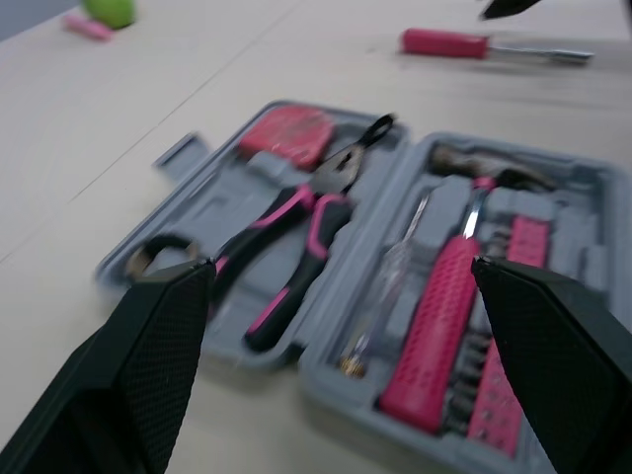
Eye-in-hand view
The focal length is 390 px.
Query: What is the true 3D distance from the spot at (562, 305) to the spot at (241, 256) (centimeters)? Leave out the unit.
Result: 16
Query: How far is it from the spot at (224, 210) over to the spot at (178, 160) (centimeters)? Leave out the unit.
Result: 5
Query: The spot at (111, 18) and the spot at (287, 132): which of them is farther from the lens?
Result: spot at (111, 18)
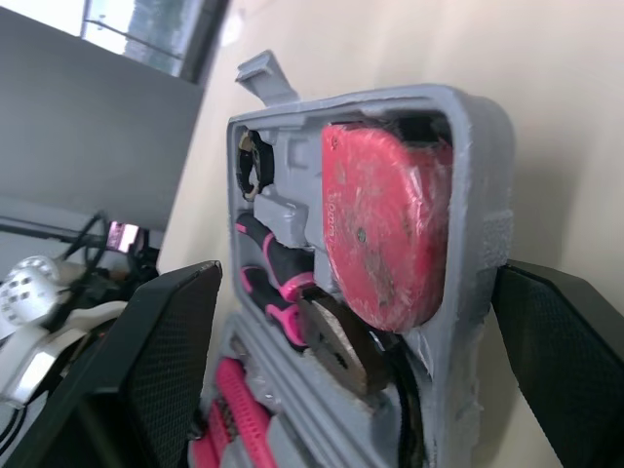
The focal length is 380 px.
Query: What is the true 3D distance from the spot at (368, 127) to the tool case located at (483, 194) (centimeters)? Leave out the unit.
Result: 4
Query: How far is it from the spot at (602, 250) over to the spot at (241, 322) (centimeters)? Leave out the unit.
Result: 18
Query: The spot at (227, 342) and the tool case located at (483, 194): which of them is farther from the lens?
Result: spot at (227, 342)
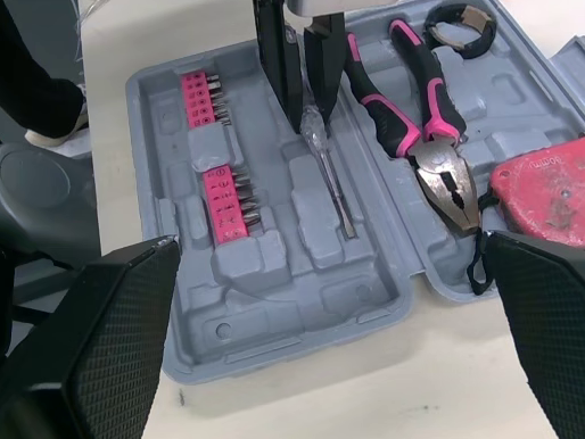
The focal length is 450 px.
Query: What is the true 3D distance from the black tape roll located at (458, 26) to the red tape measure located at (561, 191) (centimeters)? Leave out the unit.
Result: 14
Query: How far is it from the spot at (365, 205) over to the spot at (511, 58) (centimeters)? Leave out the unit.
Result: 14
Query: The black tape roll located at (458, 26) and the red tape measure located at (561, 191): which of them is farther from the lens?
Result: black tape roll
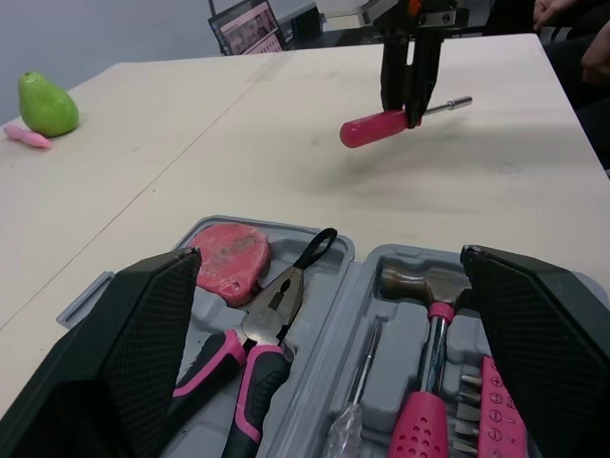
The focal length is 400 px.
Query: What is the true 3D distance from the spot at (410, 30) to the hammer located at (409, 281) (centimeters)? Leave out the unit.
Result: 18
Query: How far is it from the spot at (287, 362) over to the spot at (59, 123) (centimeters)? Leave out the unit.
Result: 52
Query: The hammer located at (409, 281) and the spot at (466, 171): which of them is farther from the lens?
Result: spot at (466, 171)
